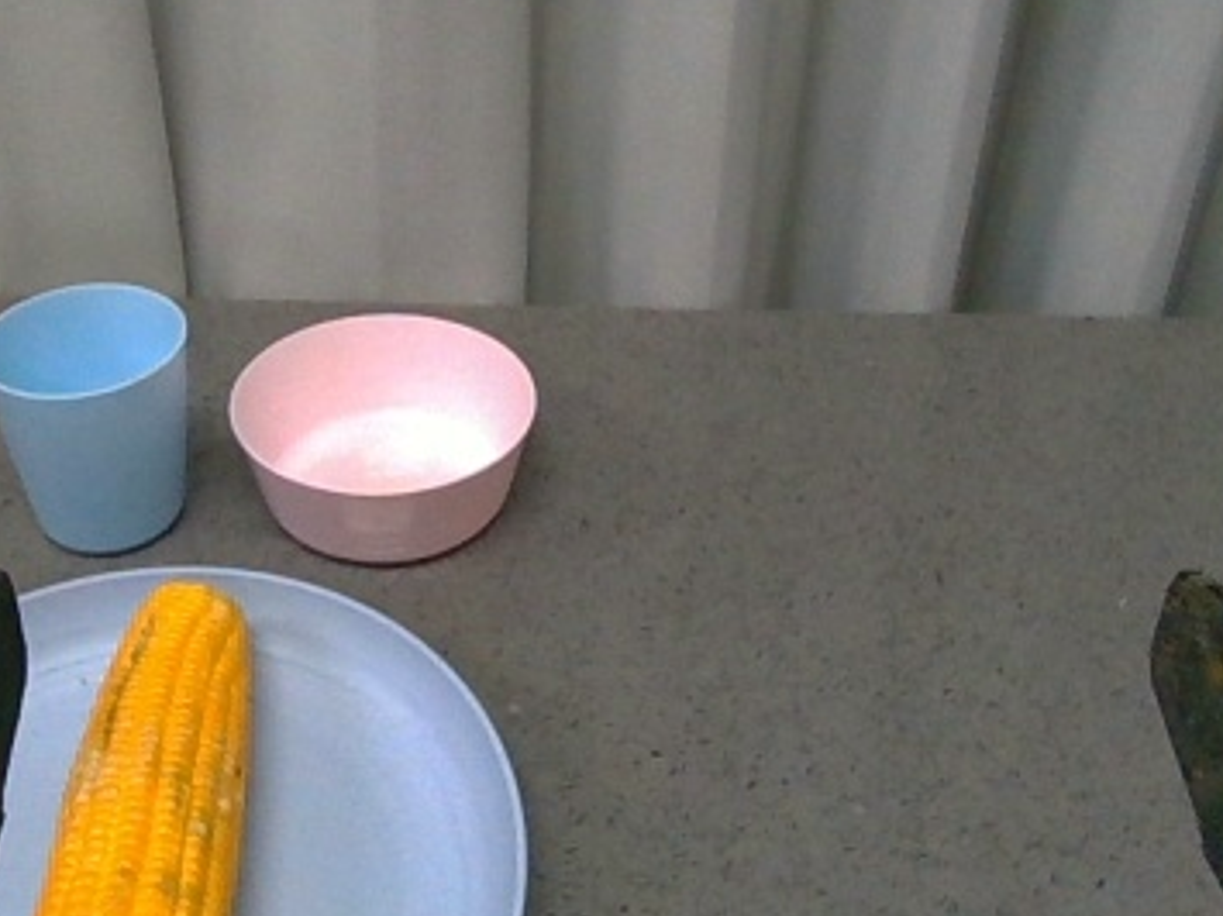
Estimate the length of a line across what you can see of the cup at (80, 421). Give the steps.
True size ~ 10.3 cm
Edge pixels: (80, 284), (80, 552)
Apparent size = 552 - 284 = 268 px
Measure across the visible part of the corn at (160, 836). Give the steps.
True size ~ 5.0 cm
Edge pixels: (60, 820), (243, 850)
Apparent size = sqrt((243 - 60)**2 + (850 - 820)**2) = 185 px
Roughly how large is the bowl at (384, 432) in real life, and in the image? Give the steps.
True size ~ 11.2 cm
Edge pixels: (239, 440), (525, 440)
Apparent size = 525 - 239 = 286 px
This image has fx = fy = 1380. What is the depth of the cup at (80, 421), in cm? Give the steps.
Depth = focal length * true size / apparent size = 1380 * 10.3 / 268 = 53.0 cm
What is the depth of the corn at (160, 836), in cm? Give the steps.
Depth = focal length * true size / apparent size = 1380 * 5.0 / 185 = 37.3 cm
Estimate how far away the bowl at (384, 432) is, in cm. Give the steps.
Depth = focal length * true size / apparent size = 1380 * 11.2 / 286 = 54.0 cm
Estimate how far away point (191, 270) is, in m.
0.702
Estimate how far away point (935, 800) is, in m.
0.422
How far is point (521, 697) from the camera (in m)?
0.463
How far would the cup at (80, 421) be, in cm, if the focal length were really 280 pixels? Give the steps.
Depth = focal length * true size / apparent size = 280 * 10.3 / 268 = 10.8 cm
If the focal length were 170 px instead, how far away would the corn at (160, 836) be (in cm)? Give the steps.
Depth = focal length * true size / apparent size = 170 * 5.0 / 185 = 4.6 cm
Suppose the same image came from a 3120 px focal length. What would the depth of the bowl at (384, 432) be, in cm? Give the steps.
Depth = focal length * true size / apparent size = 3120 * 11.2 / 286 = 122.2 cm
